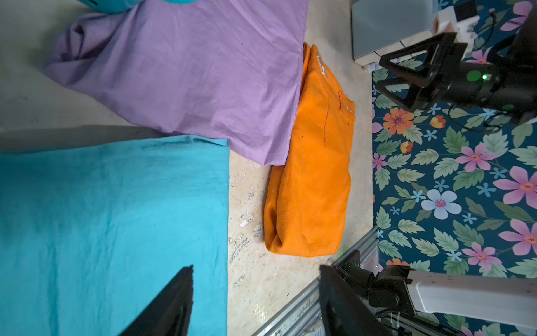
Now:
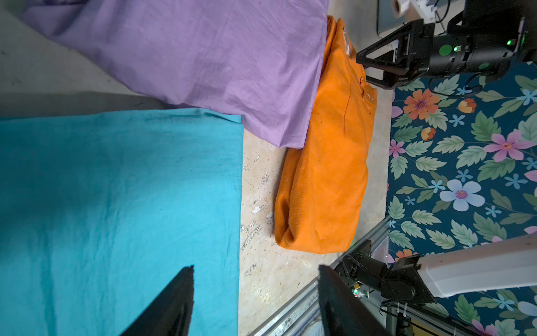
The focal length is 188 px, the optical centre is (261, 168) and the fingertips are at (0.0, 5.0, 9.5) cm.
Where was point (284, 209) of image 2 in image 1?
[272, 217]
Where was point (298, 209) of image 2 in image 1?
[284, 216]
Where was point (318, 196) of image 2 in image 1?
[304, 203]
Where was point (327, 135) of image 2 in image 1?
[308, 147]
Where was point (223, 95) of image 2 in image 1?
[210, 123]
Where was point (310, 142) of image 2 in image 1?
[292, 155]
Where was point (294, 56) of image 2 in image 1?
[274, 85]
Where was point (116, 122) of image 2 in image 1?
[117, 151]
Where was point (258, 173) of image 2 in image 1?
[245, 189]
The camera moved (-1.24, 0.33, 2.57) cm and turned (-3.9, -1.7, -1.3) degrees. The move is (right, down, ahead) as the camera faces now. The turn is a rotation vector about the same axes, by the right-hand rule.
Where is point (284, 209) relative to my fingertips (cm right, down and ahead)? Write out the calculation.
Same point in image 1: (272, 217)
Lens distortion: small, but non-square pixels can throw off triangulation
Depth ≈ 26.8 cm
Right of the camera ≈ 3.2 cm
Down from the camera ≈ 5.5 cm
Offset = (right, down, depth) − fingertips = (3.2, 5.5, 26.8) − (0.0, 5.0, 9.5) = (3.2, 0.5, 17.3) cm
If I closed now, would that point be between the fingertips? no
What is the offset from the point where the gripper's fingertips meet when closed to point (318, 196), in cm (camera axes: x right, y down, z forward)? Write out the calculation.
Same point in image 1: (304, 203)
Lens distortion: small
Without the rotation = (304, 203) rotated by (3.9, 1.7, 1.3) degrees = (309, 191)
Disparity in x = 309 − 318 = -9 px, too small to triangulate
Depth ≈ 30.2 cm
Right of the camera ≈ 9.2 cm
Down from the camera ≈ 4.2 cm
Offset = (right, down, depth) − fingertips = (9.2, 4.2, 30.2) − (0.0, 5.0, 9.5) = (9.2, -0.8, 20.7) cm
If I closed now, would that point be between the fingertips? no
